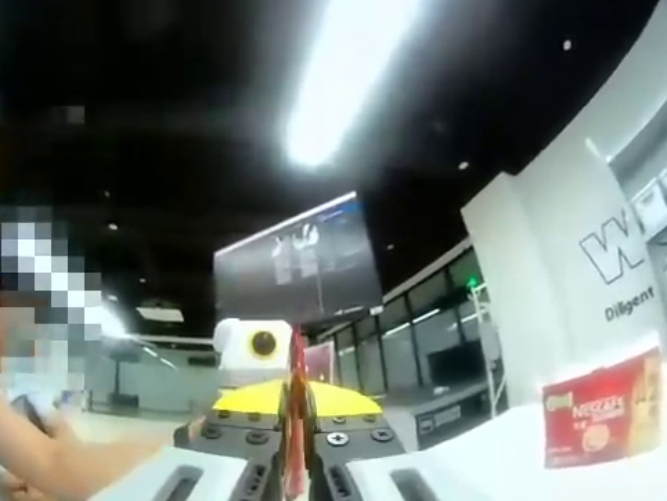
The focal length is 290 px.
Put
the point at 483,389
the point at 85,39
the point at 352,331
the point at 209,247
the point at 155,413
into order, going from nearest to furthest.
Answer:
the point at 85,39
the point at 483,389
the point at 209,247
the point at 155,413
the point at 352,331

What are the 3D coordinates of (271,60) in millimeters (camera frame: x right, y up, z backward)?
(-349, 1190, -1515)

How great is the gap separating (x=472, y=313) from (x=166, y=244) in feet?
12.35

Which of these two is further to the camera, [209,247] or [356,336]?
[356,336]

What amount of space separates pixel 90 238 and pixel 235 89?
8.225ft

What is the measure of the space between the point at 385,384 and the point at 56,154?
5394 millimetres

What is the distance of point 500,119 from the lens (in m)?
1.98

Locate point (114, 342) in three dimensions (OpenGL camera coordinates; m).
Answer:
(-3.913, -1.728, -4.021)

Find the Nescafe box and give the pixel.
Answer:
[602,408]

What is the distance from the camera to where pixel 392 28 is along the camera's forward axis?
126.5 centimetres

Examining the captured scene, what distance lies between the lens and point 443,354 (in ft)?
11.97

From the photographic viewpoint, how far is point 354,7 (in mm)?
1152

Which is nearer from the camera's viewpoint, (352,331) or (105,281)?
(105,281)

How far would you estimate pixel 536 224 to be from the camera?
87.30 inches

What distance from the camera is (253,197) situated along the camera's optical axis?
2514mm

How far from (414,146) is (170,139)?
6.289 feet

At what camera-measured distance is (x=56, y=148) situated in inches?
59.11

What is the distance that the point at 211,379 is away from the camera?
14.487 feet
